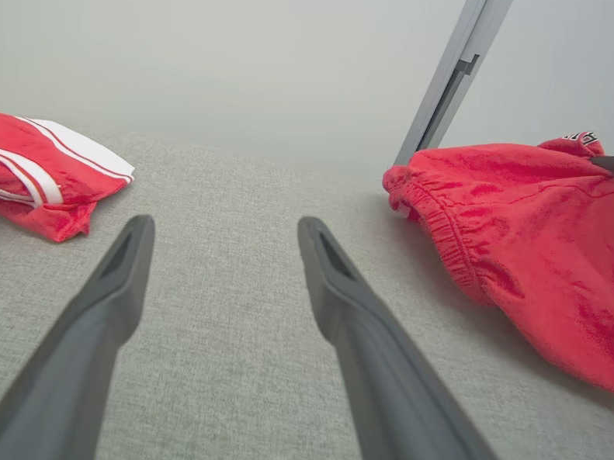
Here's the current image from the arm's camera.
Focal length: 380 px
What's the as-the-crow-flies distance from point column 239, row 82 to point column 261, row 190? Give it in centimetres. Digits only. 39.4
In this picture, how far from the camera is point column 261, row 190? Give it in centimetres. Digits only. 36.9
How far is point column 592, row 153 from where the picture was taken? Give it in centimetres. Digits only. 34.5
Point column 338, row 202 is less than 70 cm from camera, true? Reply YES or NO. YES
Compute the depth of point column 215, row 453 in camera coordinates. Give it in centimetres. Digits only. 17.1
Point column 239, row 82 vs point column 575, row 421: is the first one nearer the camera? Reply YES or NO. NO
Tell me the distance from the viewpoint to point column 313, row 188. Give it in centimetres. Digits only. 40.2
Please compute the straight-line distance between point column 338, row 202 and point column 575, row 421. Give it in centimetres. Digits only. 23.0
